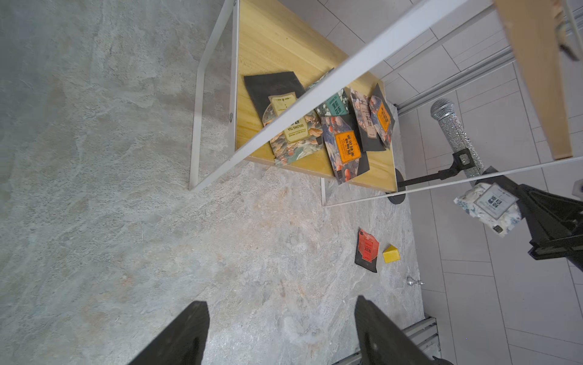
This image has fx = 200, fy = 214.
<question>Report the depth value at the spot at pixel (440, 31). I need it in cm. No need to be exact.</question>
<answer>Approximately 54 centimetres.</answer>
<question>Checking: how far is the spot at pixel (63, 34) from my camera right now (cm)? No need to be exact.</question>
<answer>Approximately 25 centimetres.</answer>
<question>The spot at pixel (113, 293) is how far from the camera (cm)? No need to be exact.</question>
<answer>Approximately 23 centimetres.</answer>
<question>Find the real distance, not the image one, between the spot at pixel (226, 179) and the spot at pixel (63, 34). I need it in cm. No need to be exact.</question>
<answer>Approximately 25 centimetres.</answer>
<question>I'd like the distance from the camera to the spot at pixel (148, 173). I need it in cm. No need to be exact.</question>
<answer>Approximately 27 centimetres.</answer>
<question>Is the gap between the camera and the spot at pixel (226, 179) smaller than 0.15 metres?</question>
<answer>No.</answer>
